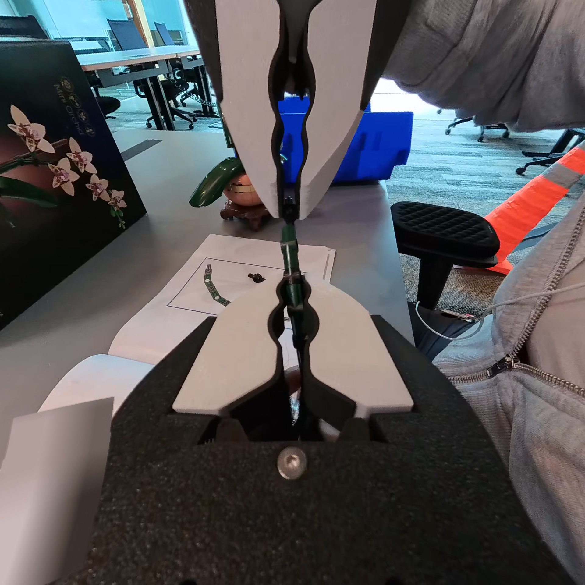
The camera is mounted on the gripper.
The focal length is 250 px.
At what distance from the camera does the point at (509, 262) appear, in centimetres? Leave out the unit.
128.4
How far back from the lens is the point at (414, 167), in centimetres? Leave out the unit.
232.4
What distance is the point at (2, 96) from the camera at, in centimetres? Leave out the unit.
20.8
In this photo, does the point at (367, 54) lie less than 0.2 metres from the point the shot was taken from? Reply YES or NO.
YES.
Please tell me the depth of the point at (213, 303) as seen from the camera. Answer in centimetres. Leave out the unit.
25.4
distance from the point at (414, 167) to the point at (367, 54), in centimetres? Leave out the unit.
271.7
